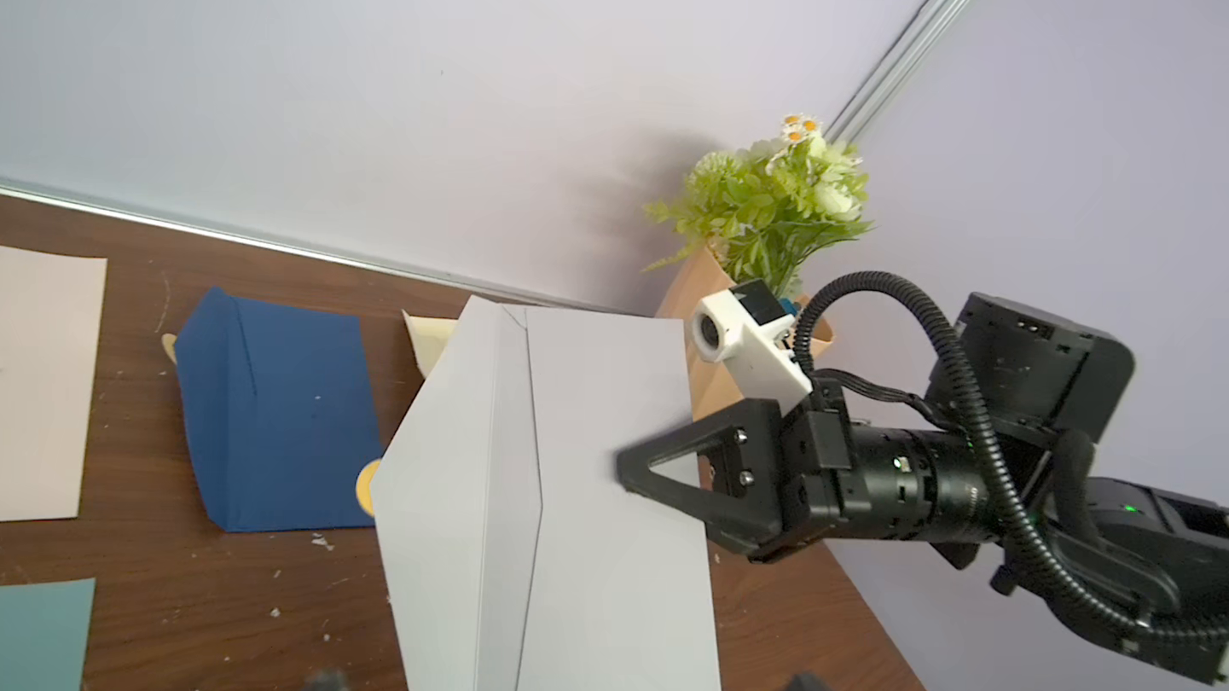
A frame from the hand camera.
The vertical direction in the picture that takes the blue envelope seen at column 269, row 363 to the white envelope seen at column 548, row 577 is down.
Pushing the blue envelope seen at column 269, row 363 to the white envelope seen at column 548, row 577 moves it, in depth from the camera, closer
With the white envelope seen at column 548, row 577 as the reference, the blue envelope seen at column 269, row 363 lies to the left in the picture.
